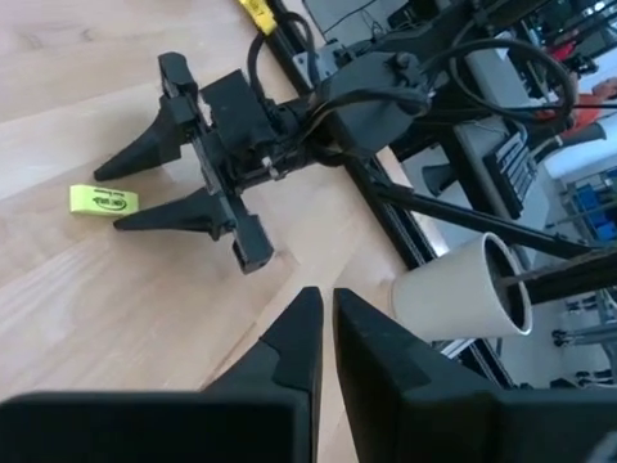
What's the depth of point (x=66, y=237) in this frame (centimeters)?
roughly 27.7 centimetres
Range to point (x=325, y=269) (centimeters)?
roughly 48.6 centimetres
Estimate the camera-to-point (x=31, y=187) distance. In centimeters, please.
roughly 27.1 centimetres
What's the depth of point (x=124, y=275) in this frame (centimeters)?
roughly 29.9 centimetres
